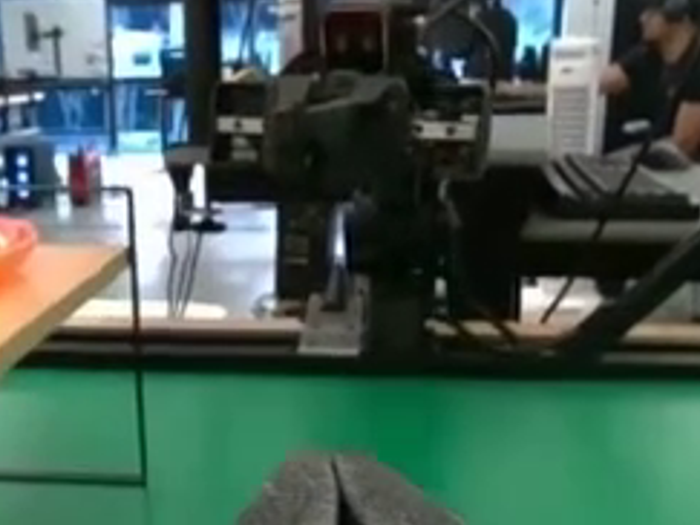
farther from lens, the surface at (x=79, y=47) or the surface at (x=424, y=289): The surface at (x=79, y=47).
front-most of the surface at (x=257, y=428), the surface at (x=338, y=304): The surface at (x=257, y=428).
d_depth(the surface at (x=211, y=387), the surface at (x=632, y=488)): 158 millimetres.
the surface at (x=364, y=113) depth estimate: 575 millimetres.
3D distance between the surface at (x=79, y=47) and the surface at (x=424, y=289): 4616 millimetres.
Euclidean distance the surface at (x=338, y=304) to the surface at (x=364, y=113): 348 millimetres.
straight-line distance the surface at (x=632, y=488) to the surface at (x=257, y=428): 246 millimetres.
